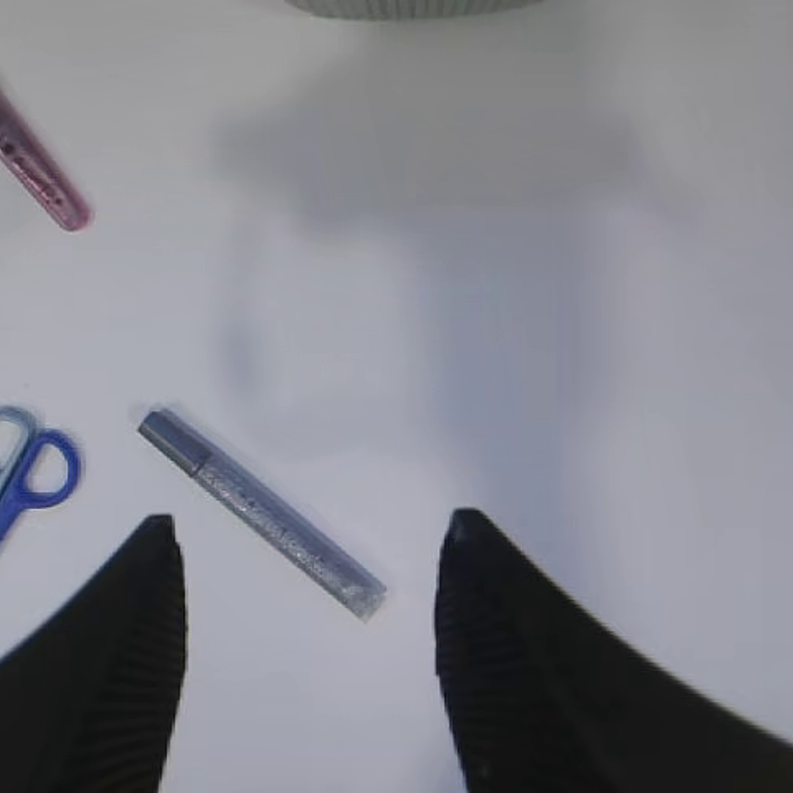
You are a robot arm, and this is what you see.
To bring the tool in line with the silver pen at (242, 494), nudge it left.
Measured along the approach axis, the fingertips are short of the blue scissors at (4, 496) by 214 millimeters.
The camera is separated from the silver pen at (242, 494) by 351 millimeters.
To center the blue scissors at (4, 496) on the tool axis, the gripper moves 132 millimeters left and 132 millimeters down.
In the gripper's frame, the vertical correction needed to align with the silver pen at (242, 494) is 122 millimeters down.
